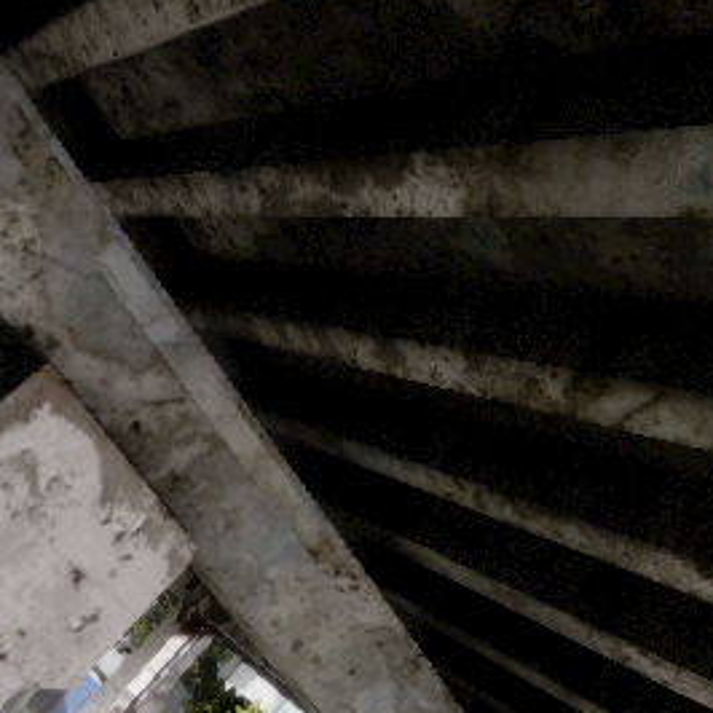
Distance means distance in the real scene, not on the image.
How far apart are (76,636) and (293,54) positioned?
1814mm

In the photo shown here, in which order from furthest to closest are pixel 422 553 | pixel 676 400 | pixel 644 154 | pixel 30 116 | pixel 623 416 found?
1. pixel 422 553
2. pixel 30 116
3. pixel 623 416
4. pixel 676 400
5. pixel 644 154

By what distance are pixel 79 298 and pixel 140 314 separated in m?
0.19

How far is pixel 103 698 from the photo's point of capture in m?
6.48

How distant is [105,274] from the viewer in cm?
249

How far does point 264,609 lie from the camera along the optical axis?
316 centimetres

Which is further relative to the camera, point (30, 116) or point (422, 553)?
point (422, 553)

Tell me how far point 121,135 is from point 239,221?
0.56 metres

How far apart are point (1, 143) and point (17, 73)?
0.48m

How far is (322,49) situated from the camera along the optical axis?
180cm

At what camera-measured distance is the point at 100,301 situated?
8.26 ft

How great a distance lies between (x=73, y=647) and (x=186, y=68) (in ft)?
5.67

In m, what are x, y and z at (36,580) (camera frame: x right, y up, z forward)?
(-0.94, -0.64, 2.48)

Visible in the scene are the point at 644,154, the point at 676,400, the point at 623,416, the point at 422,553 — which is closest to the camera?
the point at 644,154

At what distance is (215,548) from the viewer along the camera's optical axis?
299cm

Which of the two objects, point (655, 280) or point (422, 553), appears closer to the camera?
point (655, 280)

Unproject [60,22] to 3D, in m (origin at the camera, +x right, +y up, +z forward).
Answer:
(-0.80, 0.90, 2.13)

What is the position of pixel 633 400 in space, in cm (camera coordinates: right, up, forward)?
(50, -7, 171)

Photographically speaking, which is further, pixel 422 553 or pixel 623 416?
pixel 422 553

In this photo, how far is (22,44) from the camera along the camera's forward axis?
239 cm

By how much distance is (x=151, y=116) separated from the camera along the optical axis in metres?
2.55

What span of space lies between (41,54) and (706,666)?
2.41 metres

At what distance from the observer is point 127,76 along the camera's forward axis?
2.46 m
